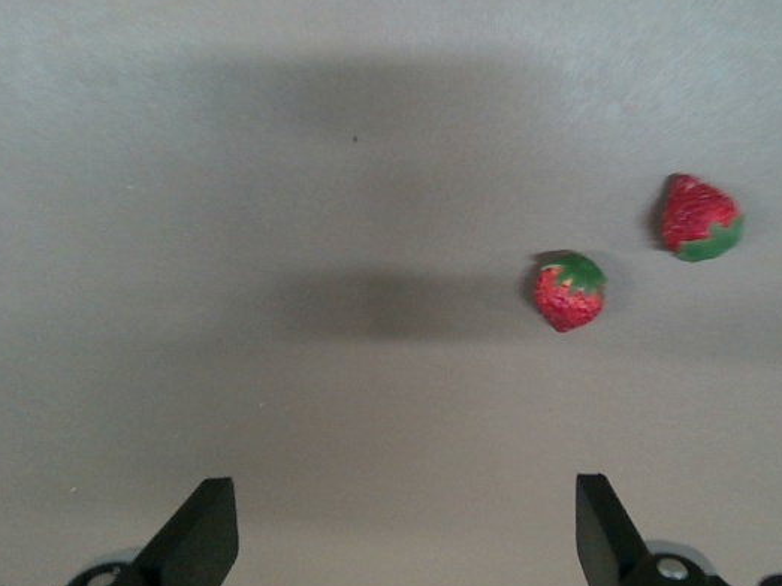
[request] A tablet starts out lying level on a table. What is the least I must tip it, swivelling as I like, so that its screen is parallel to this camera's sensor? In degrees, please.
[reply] 23
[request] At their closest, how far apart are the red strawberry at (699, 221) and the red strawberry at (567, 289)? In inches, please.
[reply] 1
